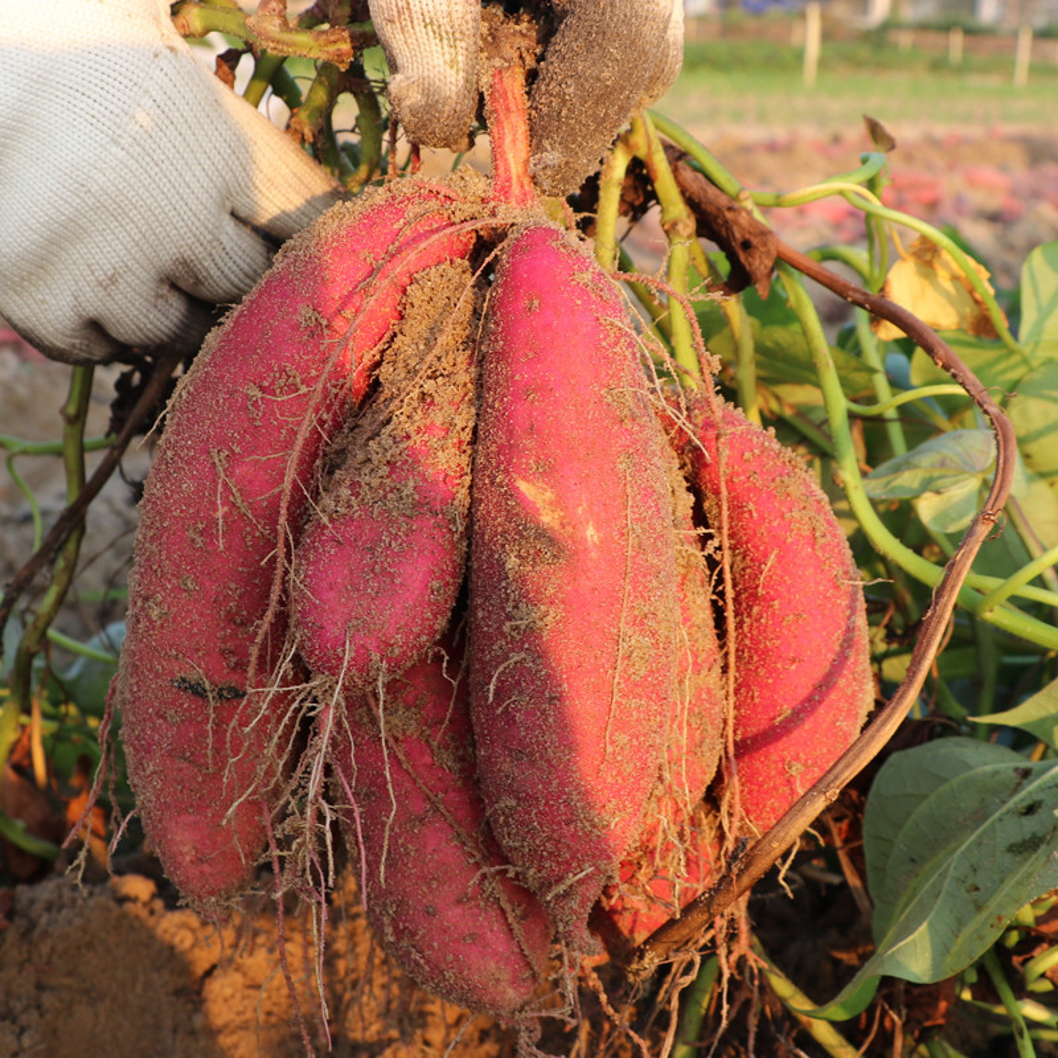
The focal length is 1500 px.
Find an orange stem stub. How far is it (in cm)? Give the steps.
Pixel: (509, 111)
Endpoints: (507, 21), (512, 205)
Size in the image = sqrt((512 - 507)**2 + (205 - 21)**2) = 184 px
Real size ~ 5.1 cm
Distance from the camera = focal length * real size / size in the image = 1500 * 5.1 / 184 = 41.6 cm
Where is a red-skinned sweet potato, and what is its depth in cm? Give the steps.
Pixel: (246, 525)
Endpoints: (172, 880), (363, 197)
Size in the image = sqrt((363 - 172)**2 + (880 - 197)**2) = 709 px
Real size ~ 18.9 cm
Distance from the camera = focal length * real size / size in the image = 1500 * 18.9 / 709 = 40.0 cm
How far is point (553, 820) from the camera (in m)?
0.37
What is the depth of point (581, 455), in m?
0.38
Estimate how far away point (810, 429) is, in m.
0.56
